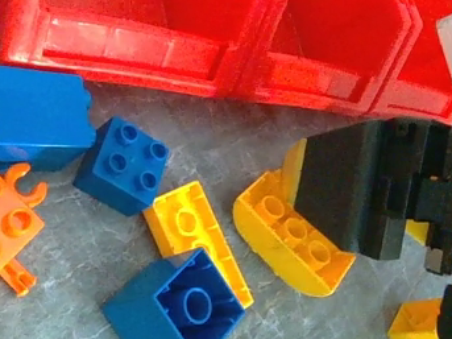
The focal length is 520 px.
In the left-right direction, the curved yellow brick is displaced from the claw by 5.5 cm right.
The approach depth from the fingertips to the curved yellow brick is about 15.2 cm.
